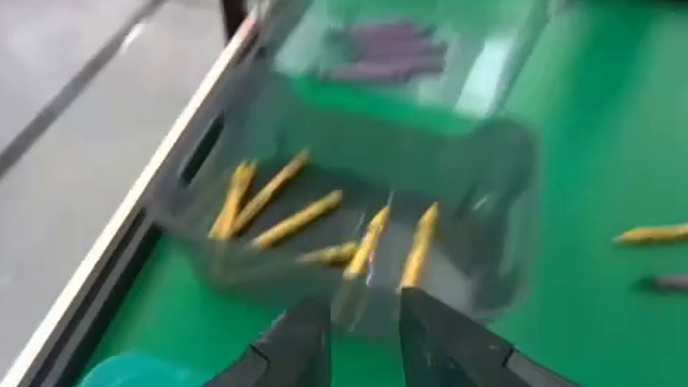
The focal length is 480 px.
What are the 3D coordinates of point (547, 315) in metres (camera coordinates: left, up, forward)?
(-0.128, -0.076, 0.301)

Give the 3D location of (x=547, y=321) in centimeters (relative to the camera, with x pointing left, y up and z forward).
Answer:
(-12.7, -8.0, 29.9)

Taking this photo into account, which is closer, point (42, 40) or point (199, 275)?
point (199, 275)

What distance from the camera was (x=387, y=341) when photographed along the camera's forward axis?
27.9 centimetres

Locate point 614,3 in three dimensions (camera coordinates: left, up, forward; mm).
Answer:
(-289, 202, 536)

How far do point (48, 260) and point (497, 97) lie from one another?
1.29 meters

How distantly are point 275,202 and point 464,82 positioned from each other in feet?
0.70

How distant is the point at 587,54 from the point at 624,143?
0.12 meters

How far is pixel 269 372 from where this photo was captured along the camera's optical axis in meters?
0.06

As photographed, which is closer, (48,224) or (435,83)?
(435,83)

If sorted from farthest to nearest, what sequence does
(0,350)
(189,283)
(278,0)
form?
(0,350) > (278,0) > (189,283)

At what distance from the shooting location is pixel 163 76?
5.822ft

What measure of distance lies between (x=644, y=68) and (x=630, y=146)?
0.367ft

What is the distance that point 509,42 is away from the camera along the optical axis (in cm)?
48.3

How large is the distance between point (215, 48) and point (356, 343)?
1809 millimetres

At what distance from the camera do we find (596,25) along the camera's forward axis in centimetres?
50.8

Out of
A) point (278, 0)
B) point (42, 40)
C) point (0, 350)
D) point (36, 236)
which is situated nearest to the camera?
point (278, 0)

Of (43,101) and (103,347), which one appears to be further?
(43,101)

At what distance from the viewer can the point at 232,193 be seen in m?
0.33

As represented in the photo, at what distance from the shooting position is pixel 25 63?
1.82m

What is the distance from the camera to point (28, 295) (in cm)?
119.4

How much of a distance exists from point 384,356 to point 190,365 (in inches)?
4.50

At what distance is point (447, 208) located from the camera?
0.35 m
